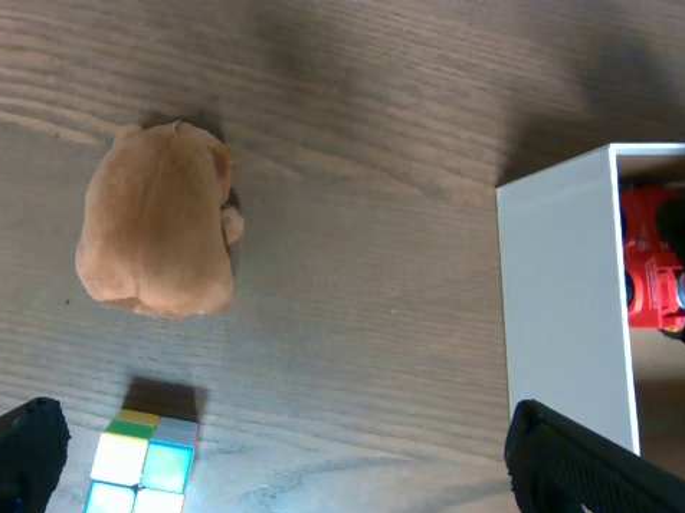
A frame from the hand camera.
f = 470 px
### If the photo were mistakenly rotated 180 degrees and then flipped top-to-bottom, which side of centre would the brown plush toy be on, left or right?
right

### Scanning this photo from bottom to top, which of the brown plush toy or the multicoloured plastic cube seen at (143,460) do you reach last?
the brown plush toy

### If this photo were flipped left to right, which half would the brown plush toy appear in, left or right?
right

